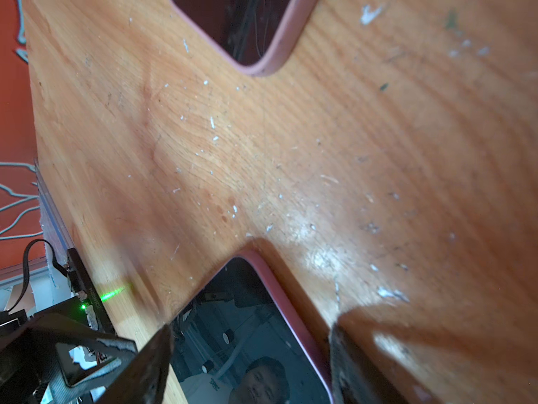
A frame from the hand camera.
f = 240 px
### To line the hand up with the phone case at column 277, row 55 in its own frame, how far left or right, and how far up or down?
Right: 1.1 cm, up: 9.4 cm

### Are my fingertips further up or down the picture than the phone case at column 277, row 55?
Down

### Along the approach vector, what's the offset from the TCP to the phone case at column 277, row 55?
3.5 cm

